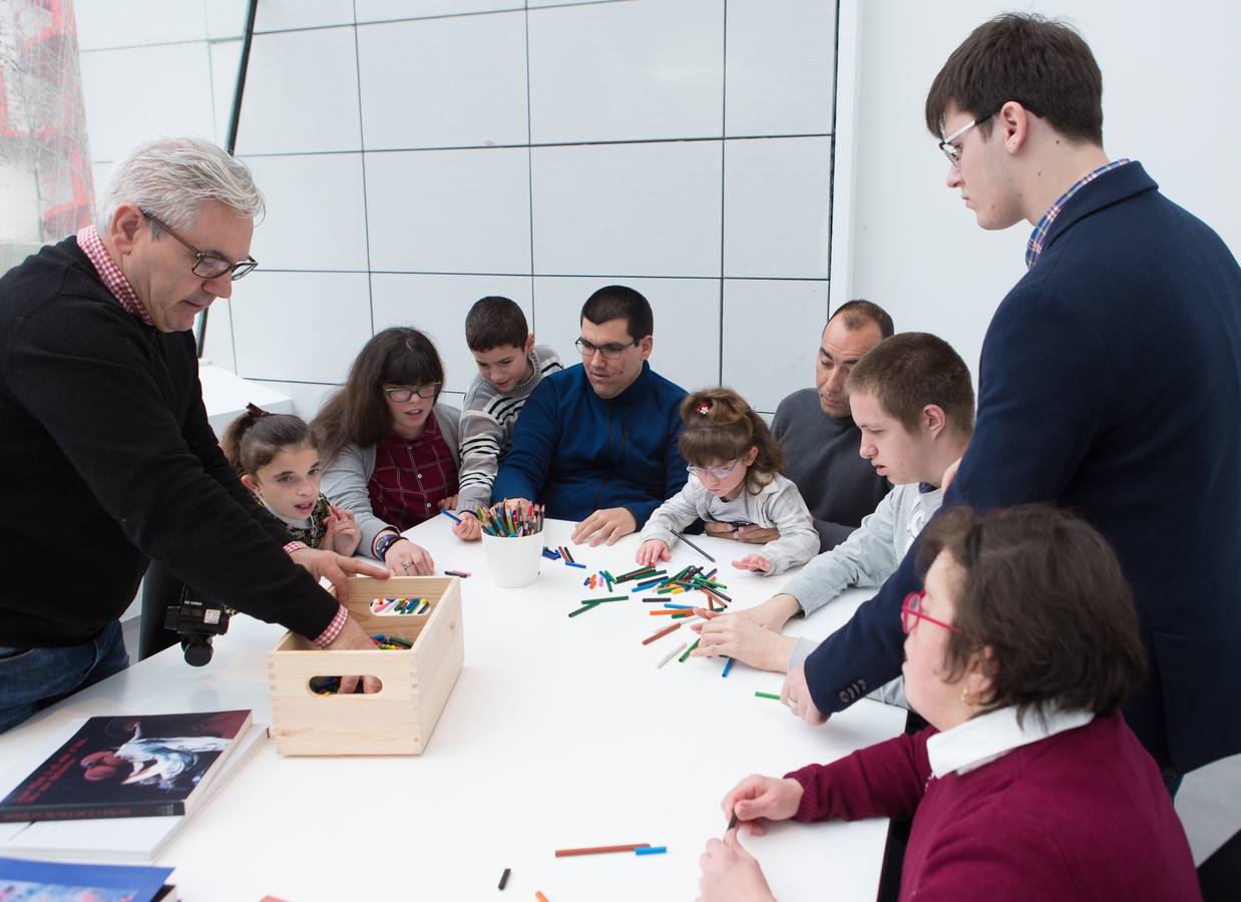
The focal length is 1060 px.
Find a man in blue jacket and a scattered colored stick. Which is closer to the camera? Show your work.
Man in blue jacket: pixel (600, 427), depth ≈ 230.6 cm
Scattered colored stick: pixel (600, 850), depth ≈ 110.9 cm
Comparison: 110.9 < 230.6
Closer to the camera: scattered colored stick
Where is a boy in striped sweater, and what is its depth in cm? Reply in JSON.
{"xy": [495, 397], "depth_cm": 240.8}
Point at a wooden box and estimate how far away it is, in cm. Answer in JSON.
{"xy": [396, 671], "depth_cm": 123.7}
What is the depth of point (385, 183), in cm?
307.1
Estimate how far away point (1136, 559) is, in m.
1.219
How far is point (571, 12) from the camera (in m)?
2.733
